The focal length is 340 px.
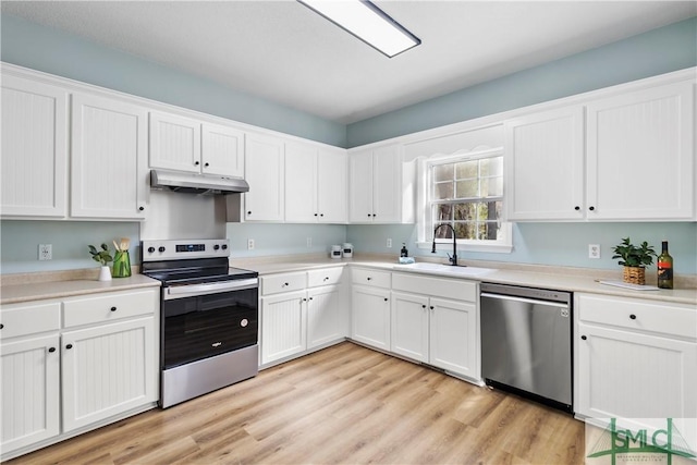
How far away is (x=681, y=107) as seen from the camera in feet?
6.88

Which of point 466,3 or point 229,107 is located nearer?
point 466,3

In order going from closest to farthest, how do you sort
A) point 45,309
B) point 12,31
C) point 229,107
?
point 45,309 < point 12,31 < point 229,107

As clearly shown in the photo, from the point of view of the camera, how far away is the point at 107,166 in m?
2.45

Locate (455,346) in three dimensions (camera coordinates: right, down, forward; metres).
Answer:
(0.92, 0.98, 2.86)

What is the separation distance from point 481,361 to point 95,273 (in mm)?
3144

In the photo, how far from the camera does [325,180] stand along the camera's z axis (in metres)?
3.92

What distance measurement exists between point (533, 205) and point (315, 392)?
2305 mm

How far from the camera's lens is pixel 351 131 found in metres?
4.68

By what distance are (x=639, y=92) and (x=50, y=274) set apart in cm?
430

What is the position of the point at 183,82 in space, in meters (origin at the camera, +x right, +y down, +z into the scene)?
(-1.55, -1.41, 3.15)

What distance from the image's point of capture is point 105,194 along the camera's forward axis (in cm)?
245

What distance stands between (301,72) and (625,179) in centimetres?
274

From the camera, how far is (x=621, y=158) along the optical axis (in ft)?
7.57

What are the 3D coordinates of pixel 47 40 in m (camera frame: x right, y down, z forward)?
(-2.21, -1.41, 2.46)

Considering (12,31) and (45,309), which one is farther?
(12,31)

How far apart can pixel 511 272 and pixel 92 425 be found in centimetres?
328

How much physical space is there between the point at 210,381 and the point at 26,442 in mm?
1037

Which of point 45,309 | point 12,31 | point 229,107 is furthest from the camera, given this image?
point 229,107

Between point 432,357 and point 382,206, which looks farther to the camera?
point 382,206

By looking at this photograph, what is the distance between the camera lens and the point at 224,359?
2703mm

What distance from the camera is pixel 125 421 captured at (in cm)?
225

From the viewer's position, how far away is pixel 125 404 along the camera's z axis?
2246mm
